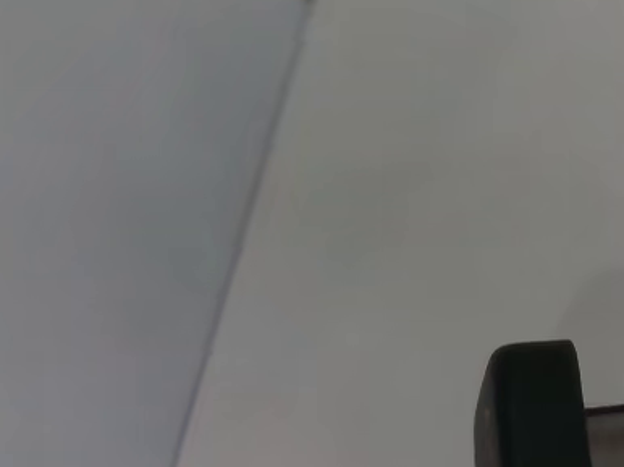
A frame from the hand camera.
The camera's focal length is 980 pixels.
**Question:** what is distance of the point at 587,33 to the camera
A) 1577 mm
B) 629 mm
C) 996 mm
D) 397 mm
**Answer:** D

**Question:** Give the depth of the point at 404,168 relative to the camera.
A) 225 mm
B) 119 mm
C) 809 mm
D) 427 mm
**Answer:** D

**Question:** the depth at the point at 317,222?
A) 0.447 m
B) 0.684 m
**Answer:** A

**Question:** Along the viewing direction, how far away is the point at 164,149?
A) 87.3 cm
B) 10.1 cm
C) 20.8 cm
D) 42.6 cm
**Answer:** D

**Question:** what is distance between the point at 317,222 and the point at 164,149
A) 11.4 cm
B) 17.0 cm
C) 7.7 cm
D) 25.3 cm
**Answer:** C

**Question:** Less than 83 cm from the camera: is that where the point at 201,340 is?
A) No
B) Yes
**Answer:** B

